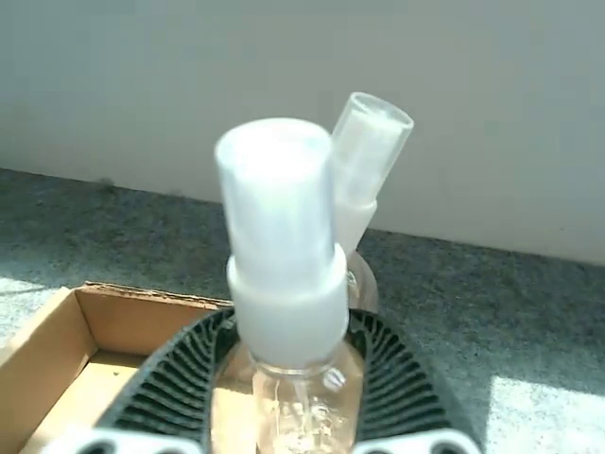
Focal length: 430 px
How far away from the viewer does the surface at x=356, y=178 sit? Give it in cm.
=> Estimated at 10.8 centimeters.
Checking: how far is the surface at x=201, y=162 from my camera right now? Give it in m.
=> Roughly 0.324 meters from the viewpoint.
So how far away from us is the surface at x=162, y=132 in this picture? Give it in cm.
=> I'd say 31.7 centimeters.
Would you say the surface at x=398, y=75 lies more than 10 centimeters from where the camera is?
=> Yep
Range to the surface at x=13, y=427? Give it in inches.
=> Close to 6.4 inches.
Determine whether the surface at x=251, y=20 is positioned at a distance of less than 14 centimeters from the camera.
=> Nope
